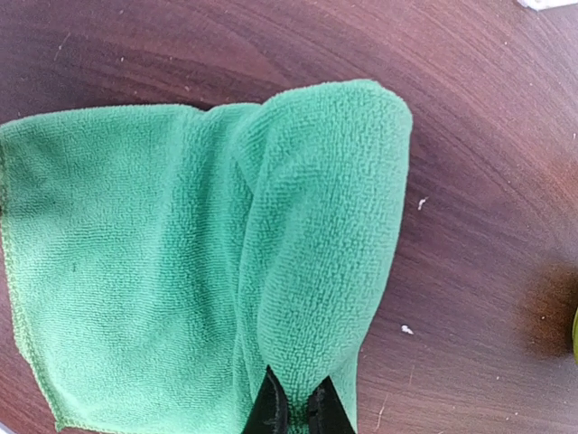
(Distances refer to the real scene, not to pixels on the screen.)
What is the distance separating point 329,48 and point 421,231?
0.109 meters

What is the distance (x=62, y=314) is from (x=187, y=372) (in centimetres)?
6.4

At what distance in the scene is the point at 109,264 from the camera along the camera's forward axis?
0.374ft

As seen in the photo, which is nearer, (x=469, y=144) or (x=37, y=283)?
(x=37, y=283)

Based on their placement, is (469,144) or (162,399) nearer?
(162,399)

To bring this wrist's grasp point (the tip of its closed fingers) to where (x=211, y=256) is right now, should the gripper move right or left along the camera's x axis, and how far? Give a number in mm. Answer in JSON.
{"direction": "left", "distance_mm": 35}

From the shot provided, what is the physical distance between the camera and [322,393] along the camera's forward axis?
72 mm

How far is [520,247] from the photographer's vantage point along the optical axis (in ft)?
0.551

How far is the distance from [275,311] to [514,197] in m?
0.180

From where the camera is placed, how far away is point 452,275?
0.157 meters

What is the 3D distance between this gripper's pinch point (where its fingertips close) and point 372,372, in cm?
7.5

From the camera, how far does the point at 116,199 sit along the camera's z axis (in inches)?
4.55

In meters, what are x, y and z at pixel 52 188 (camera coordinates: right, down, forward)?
(-0.106, -0.012, 0.106)

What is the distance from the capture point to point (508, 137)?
16.8 cm

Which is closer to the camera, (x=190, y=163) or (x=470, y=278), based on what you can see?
(x=190, y=163)

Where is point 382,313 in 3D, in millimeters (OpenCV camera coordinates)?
(46, 51, 148)

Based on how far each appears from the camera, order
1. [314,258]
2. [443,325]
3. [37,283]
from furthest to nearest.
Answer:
[443,325]
[37,283]
[314,258]

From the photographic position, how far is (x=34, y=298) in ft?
0.336

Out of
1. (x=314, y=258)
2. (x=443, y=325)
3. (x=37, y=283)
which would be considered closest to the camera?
(x=314, y=258)

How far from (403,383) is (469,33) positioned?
9.20 inches

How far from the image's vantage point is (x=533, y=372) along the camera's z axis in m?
0.173

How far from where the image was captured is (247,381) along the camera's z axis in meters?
0.106

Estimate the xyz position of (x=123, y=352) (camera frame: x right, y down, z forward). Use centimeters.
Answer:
(-7.6, 6.1, 11.3)

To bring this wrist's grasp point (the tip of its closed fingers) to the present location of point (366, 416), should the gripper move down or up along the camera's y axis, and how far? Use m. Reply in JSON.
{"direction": "down", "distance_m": 0.061}

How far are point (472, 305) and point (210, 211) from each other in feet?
0.519

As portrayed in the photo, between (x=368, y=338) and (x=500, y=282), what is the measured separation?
0.325 feet

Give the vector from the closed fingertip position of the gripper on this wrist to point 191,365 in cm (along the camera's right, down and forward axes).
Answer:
(-4.7, 1.1, 2.6)
